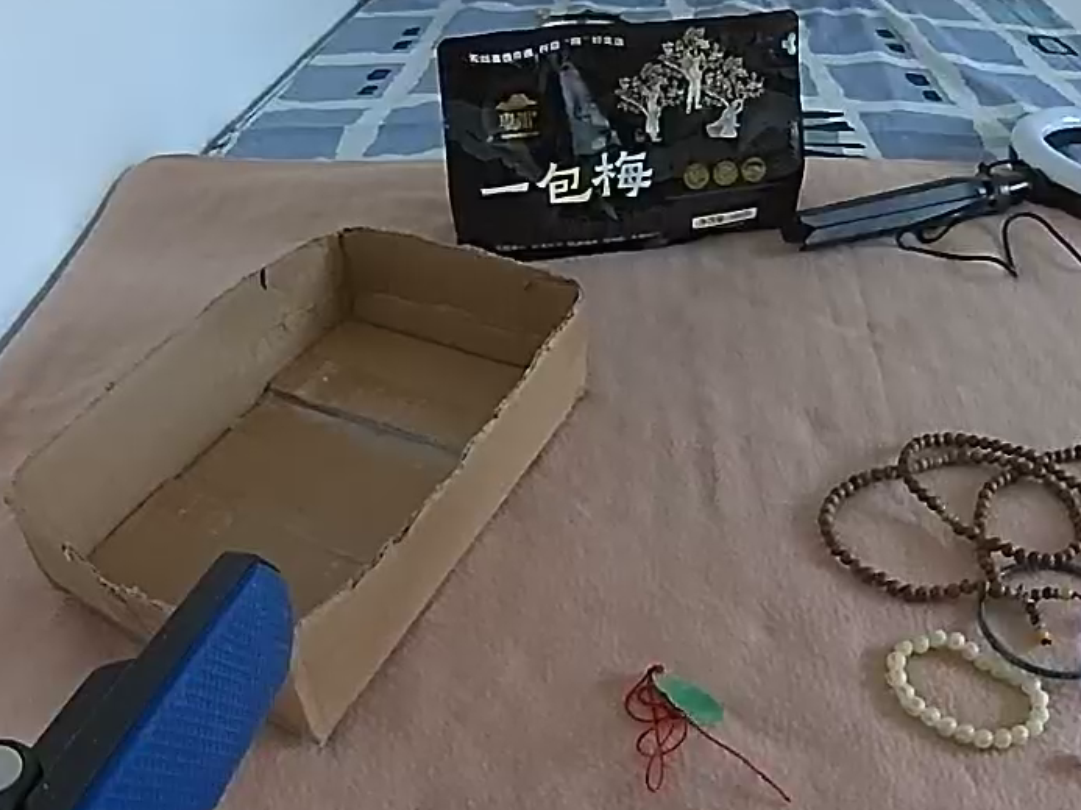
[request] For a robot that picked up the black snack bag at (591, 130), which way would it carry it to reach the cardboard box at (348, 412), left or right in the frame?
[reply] left
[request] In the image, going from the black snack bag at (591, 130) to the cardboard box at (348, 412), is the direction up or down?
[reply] down
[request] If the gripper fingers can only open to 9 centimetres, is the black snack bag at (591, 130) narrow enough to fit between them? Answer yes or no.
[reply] no
